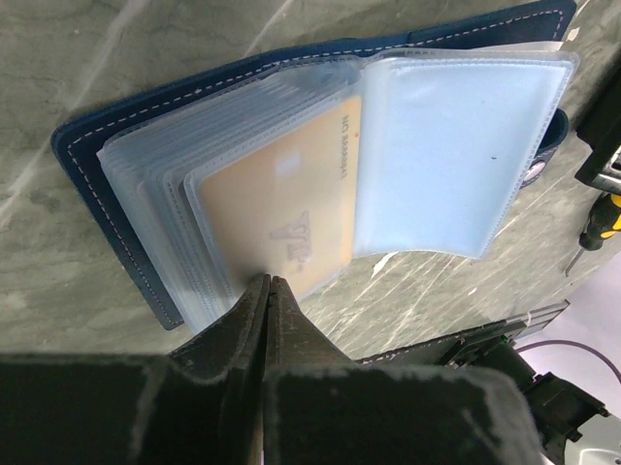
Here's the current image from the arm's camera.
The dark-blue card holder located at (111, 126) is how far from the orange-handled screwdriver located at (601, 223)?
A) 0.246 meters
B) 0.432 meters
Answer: B
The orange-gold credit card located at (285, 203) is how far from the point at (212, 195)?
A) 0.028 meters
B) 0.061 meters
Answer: A
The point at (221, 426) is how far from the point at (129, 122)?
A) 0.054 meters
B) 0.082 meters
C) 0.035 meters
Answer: B
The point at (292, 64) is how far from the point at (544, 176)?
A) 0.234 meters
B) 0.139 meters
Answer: A
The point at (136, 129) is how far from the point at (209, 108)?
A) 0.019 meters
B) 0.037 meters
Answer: A
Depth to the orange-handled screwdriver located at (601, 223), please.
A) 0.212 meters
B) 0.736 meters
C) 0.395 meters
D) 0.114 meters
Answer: C
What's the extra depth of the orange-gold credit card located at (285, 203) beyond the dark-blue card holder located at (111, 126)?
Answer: 0.028 meters.
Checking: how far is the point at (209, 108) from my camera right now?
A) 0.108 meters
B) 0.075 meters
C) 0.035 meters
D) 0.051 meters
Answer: A
